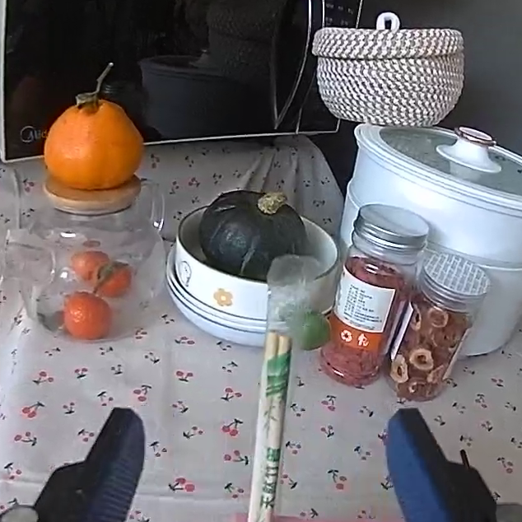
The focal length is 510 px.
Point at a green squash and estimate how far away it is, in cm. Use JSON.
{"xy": [246, 228], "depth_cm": 43.0}
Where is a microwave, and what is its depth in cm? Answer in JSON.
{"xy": [205, 13], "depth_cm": 47.7}
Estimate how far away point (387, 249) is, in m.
0.364
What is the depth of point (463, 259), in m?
0.400
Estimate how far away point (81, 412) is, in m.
0.352
